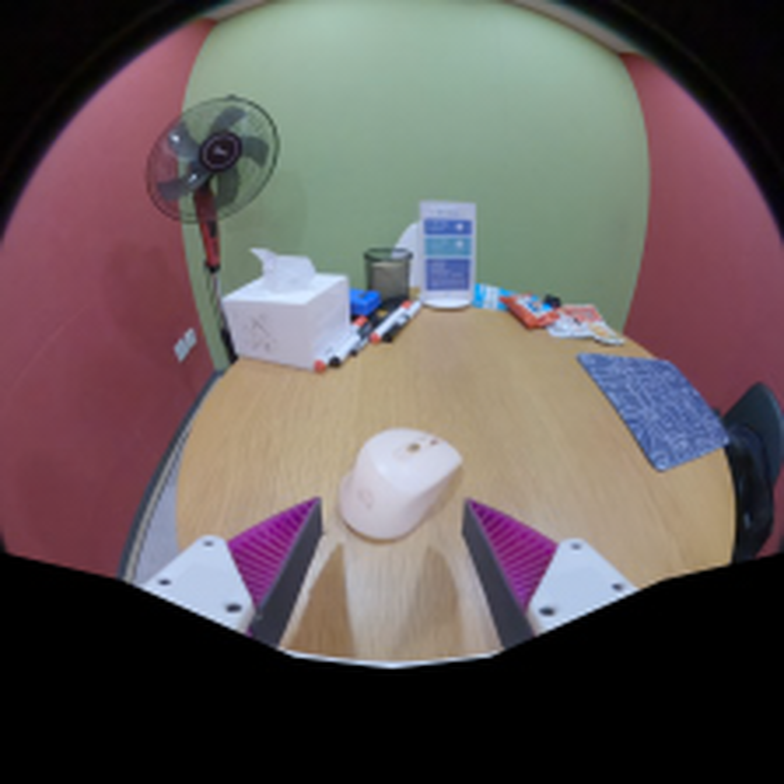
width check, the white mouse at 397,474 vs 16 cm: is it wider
No.

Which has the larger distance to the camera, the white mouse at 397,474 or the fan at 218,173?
The fan.

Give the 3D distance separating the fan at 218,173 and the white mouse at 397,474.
0.94 m.

